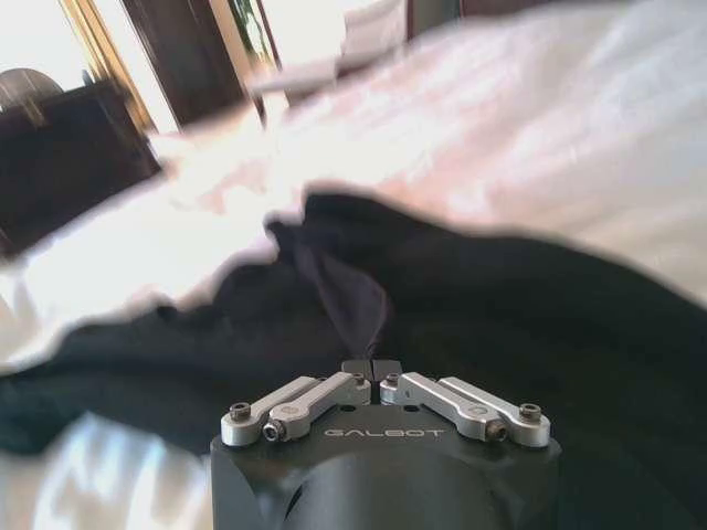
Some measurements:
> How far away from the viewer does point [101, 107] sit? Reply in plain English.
Approximately 115.0 inches.
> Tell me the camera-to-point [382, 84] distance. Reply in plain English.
Close to 39.6 inches.
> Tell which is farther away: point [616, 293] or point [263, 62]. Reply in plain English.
Point [263, 62] is further.
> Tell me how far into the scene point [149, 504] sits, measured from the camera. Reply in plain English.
The depth is 9.8 inches.
